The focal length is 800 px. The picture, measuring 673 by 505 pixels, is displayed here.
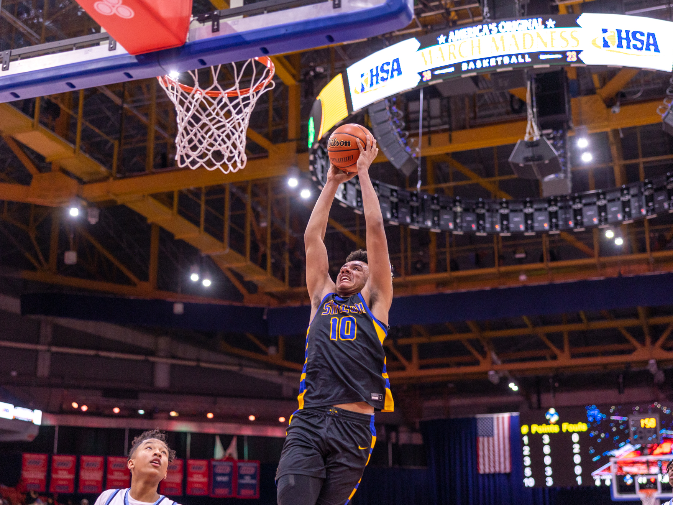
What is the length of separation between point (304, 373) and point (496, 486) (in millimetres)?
22420

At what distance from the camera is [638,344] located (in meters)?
21.7

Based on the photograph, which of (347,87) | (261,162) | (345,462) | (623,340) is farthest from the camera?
(623,340)

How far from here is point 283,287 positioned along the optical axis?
19760 millimetres

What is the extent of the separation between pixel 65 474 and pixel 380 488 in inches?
373

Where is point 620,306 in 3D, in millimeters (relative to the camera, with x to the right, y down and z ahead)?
(6279, 1202, 17627)

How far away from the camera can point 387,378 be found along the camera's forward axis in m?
4.24

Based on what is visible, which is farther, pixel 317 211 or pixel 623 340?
pixel 623 340

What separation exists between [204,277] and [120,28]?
14331 mm

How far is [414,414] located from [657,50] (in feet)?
66.3

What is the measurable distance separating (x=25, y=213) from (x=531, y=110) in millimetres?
15213

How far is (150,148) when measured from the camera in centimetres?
1531

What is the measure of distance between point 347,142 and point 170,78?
3.86 meters

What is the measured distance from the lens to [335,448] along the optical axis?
154 inches

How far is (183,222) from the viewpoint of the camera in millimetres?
16359

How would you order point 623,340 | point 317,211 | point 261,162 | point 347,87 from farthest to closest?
point 623,340, point 261,162, point 347,87, point 317,211

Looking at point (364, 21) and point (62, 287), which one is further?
point (62, 287)

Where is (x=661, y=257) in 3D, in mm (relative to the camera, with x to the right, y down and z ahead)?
(7592, 116, 18617)

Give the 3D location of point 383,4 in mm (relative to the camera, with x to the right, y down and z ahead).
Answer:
(287, -1502, 4842)

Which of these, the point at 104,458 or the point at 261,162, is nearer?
the point at 261,162

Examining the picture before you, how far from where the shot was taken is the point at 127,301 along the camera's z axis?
64.5 ft

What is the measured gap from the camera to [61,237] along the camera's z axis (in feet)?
76.3

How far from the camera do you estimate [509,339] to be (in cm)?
2628
